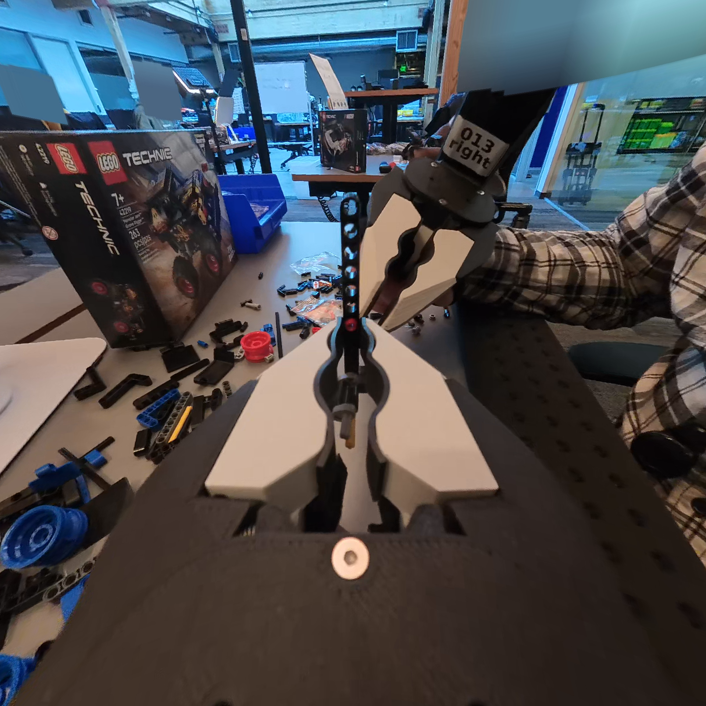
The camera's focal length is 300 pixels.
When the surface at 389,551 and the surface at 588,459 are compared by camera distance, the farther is the surface at 588,459.
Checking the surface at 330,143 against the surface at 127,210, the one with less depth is the surface at 127,210.
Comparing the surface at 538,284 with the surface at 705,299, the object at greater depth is the surface at 538,284.
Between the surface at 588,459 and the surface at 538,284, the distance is 19.0 cm.
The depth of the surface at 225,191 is 62.3 cm.
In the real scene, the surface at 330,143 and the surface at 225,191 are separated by 133.9 cm, point to point.
